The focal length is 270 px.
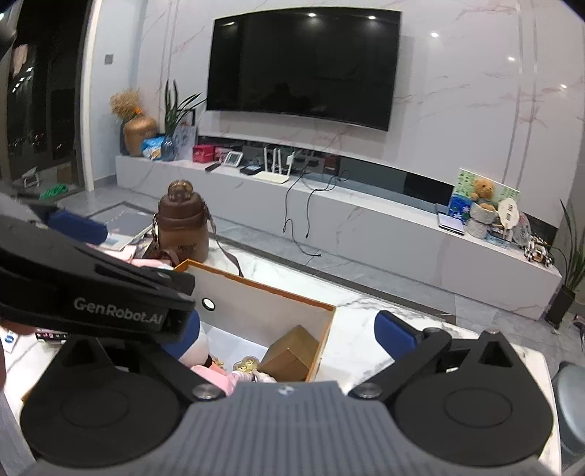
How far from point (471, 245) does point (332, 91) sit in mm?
1065

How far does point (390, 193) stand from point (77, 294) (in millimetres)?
1608

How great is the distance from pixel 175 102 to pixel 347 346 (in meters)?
1.998

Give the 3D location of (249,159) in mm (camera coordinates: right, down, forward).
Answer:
(-266, -589, 1776)

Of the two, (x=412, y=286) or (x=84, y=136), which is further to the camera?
(x=84, y=136)

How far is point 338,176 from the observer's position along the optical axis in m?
1.598

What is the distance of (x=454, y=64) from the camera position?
1.001 meters

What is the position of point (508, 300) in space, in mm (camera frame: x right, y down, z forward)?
(1182, 286, 1103)

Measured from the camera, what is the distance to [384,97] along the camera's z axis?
117.9 centimetres

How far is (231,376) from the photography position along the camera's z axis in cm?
28.7

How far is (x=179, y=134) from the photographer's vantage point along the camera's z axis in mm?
1891

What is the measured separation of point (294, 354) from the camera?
0.293m

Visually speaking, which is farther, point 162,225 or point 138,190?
point 138,190

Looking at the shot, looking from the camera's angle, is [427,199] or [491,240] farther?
[427,199]

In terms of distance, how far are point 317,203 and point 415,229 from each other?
0.525 meters

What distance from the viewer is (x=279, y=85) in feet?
4.566

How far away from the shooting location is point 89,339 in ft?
0.226

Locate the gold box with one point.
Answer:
(293, 353)
